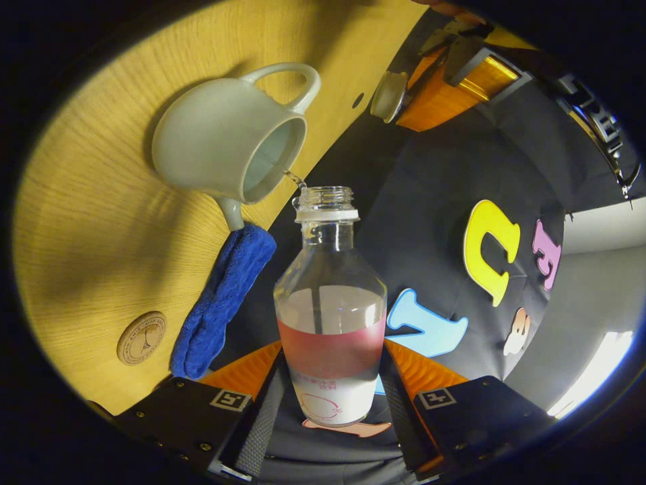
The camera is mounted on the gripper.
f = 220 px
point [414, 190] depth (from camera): 52.4cm.
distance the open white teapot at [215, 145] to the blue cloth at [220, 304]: 31.5cm.
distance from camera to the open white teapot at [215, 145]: 9.7cm.
